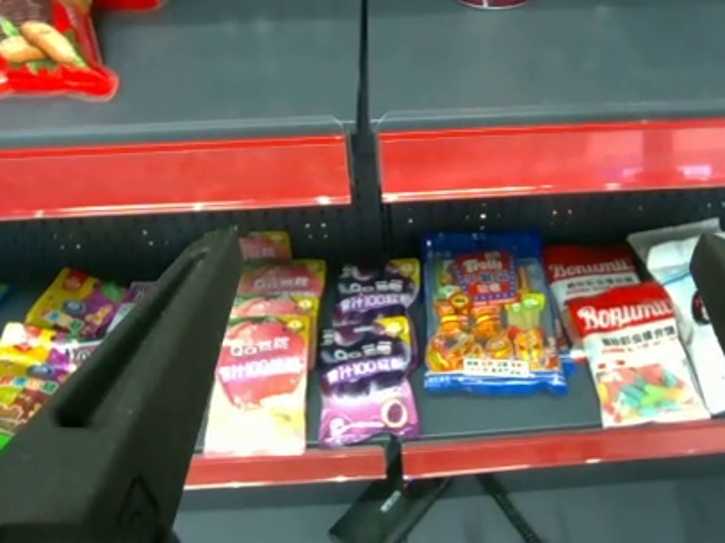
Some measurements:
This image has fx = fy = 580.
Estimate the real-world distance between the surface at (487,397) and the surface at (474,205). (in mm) approx 245 millimeters
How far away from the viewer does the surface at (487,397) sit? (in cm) 61.3 centimeters or so.
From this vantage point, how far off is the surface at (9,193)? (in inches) The depth is 13.8 inches.
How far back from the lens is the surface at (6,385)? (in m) The surface at (6,385) sits about 0.713 meters away.
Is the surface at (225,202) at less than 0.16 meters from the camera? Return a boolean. false
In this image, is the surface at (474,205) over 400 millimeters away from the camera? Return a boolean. true
